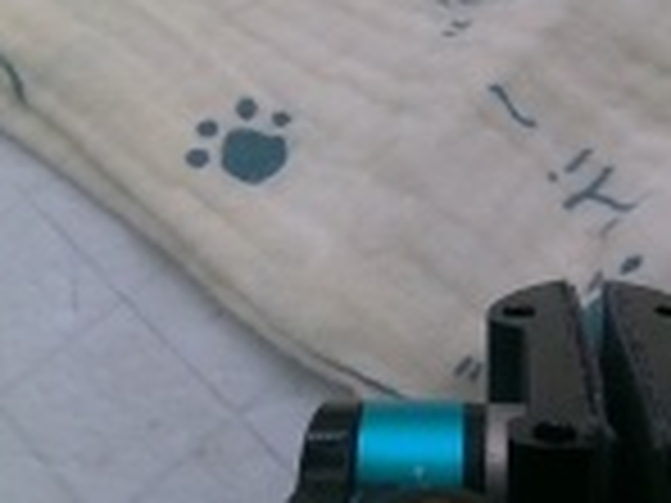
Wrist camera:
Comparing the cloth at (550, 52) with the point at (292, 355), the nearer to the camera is the point at (292, 355).
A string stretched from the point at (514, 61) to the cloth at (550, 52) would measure 0.006 meters.
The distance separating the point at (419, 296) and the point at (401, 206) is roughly 0.015 meters.
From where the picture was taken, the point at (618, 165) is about 0.132 meters away.
